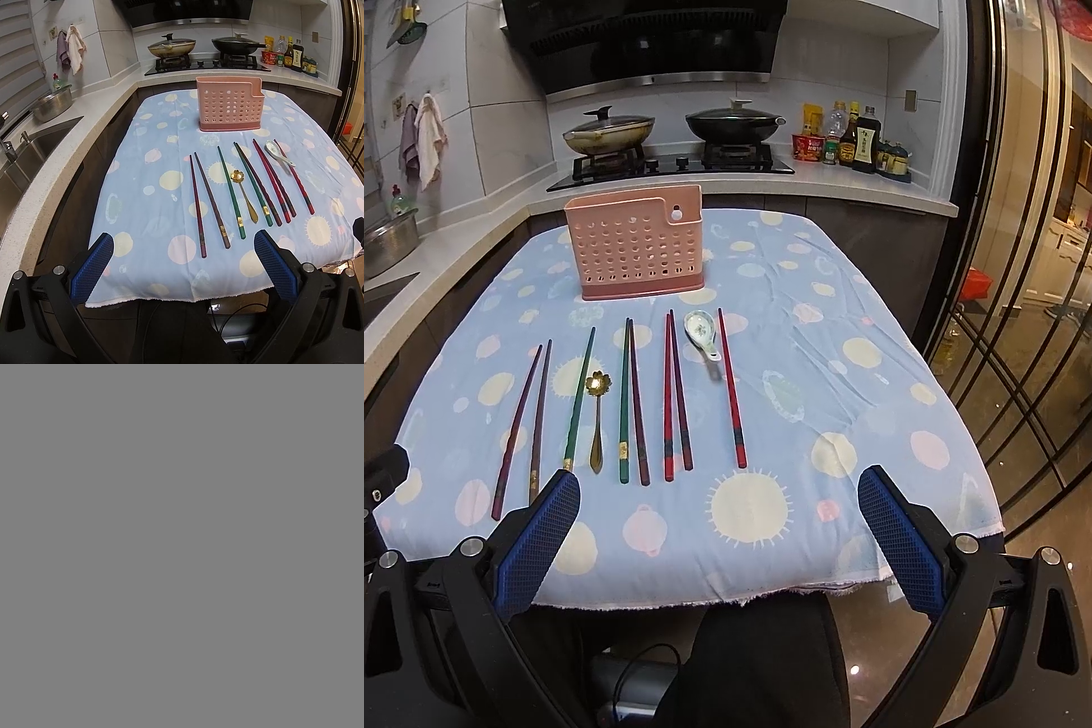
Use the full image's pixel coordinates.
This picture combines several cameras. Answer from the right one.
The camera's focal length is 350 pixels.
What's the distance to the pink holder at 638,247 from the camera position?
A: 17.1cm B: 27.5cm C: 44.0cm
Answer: C: 44.0cm
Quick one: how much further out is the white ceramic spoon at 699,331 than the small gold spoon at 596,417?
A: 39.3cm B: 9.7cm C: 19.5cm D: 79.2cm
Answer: B: 9.7cm
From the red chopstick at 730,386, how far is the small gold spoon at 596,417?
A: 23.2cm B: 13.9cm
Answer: B: 13.9cm
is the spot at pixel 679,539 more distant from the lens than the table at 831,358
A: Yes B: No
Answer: B: No
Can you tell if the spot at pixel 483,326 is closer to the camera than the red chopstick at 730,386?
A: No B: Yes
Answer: A: No
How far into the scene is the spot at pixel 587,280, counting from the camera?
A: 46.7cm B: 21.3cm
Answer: A: 46.7cm
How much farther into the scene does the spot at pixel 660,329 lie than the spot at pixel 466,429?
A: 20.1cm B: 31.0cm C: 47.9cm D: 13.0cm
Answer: D: 13.0cm
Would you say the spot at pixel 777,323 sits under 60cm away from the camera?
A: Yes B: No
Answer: A: Yes
